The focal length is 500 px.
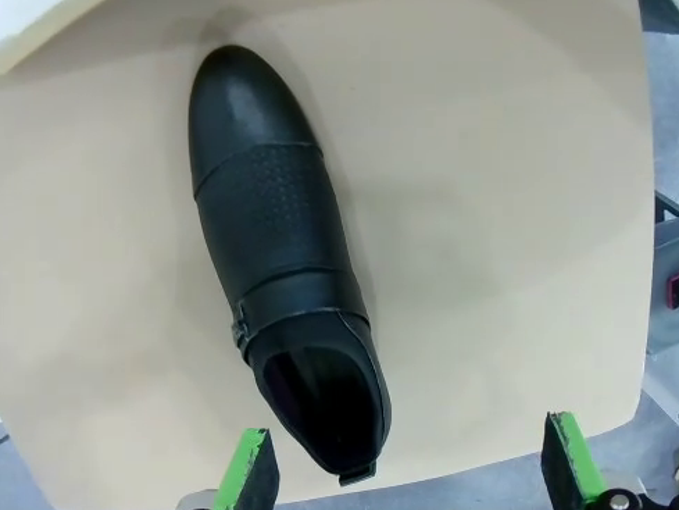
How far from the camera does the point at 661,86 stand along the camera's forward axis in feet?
3.738

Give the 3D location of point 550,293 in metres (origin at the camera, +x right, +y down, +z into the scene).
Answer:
(0.161, 0.029, 0.361)

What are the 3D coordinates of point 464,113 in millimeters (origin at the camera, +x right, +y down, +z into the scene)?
(82, -94, 318)

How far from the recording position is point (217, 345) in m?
0.365

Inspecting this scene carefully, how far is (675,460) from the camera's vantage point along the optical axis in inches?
61.97

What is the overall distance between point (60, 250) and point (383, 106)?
0.839 ft

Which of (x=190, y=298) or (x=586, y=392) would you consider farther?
(x=586, y=392)

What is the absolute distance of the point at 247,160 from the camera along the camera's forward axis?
0.277 meters

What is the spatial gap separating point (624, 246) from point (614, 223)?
0.076 ft

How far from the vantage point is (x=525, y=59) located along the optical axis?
1.008 ft

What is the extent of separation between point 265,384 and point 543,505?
70.31 inches

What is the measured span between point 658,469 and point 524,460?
0.648 metres

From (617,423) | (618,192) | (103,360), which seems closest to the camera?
(618,192)

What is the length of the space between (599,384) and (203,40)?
41.4cm

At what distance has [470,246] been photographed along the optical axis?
34.7cm

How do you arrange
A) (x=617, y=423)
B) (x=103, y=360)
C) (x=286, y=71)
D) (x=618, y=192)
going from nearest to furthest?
(x=286, y=71) < (x=618, y=192) < (x=103, y=360) < (x=617, y=423)

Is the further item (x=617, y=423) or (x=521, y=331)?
(x=617, y=423)

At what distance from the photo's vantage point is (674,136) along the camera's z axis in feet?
3.881

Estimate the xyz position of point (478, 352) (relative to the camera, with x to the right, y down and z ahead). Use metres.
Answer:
(0.107, 0.075, 0.374)

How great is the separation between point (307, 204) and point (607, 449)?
1739 mm

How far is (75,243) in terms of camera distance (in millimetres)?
338

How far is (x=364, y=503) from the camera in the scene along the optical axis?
5.149ft

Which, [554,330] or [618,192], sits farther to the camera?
[554,330]
